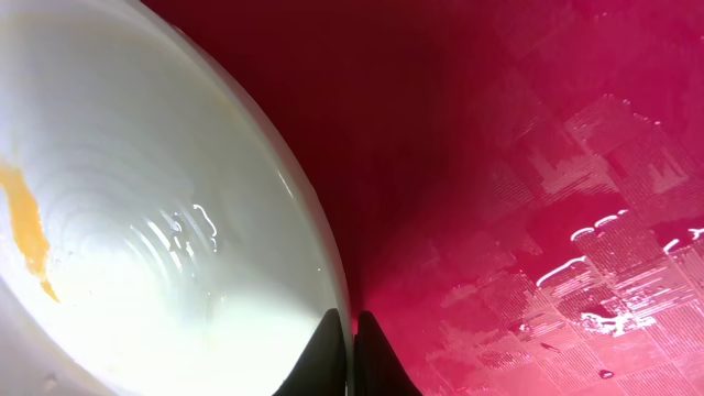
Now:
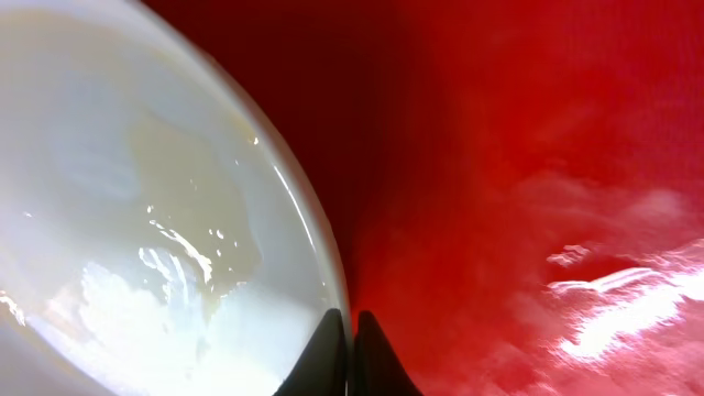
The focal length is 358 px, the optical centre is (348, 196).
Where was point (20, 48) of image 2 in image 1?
out of view
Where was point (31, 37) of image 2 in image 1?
out of view
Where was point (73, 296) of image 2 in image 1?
out of view
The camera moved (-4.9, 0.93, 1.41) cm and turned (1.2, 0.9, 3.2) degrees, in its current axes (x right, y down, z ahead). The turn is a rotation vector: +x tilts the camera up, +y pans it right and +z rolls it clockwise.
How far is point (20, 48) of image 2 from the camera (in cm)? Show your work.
Same point in image 1: out of view, so can't triangulate
Depth by eye: about 10.6 cm
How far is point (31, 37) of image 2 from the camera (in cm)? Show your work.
Same point in image 1: out of view, so can't triangulate
Depth by eye: about 10.3 cm
